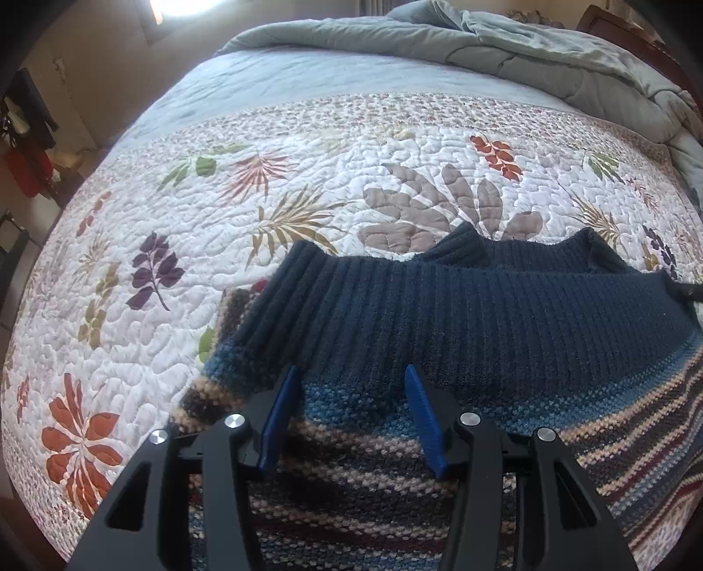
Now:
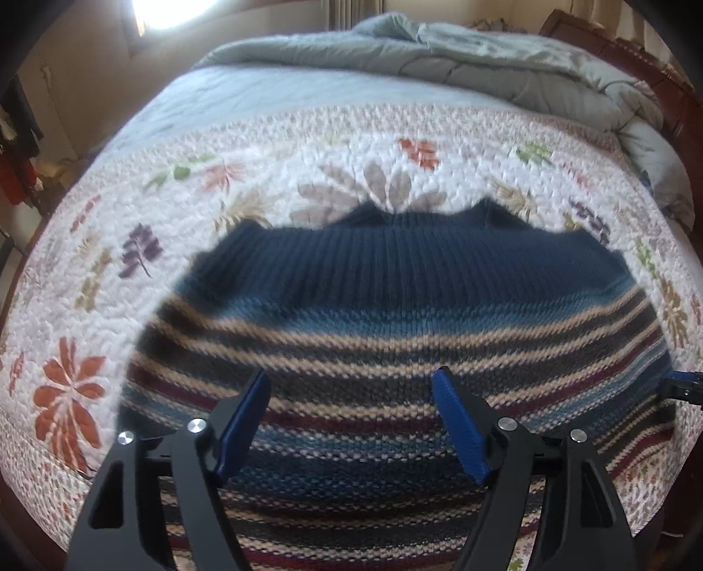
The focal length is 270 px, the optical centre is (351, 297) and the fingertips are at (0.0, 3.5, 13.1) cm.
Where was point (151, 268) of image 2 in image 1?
[168, 296]
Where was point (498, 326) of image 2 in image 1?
[614, 408]
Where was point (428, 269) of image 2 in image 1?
[541, 333]
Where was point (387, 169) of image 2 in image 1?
[468, 176]
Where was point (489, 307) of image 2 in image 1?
[609, 385]
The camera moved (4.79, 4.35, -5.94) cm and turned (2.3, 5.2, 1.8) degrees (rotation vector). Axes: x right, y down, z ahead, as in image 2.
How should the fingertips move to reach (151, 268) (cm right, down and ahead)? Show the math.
In image 1: (168, 296)
Lens distortion: too large to triangulate
Estimated depth ≈ 23.0 cm
Right of the camera ≈ -21.5 cm
Down from the camera ≈ -3.1 cm
From the fingertips = (right, down, depth) − fingertips = (-21.5, -3.1, 23.0) − (0.0, 3.5, 13.1) = (-21.5, -6.6, 9.9) cm
Would closing now pinch that exact spot? no
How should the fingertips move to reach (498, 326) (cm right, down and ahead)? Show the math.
In image 1: (614, 408)
Lens distortion: too large to triangulate
Estimated depth ≈ 15.7 cm
Right of the camera ≈ 9.6 cm
Down from the camera ≈ 1.9 cm
From the fingertips = (right, down, depth) − fingertips = (9.6, 1.9, 15.7) − (0.0, 3.5, 13.1) = (9.6, -1.6, 2.6) cm
Would closing now pinch that exact spot? no
